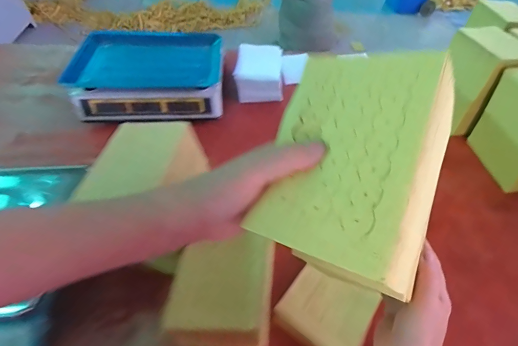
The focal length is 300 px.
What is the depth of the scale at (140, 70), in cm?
73.5
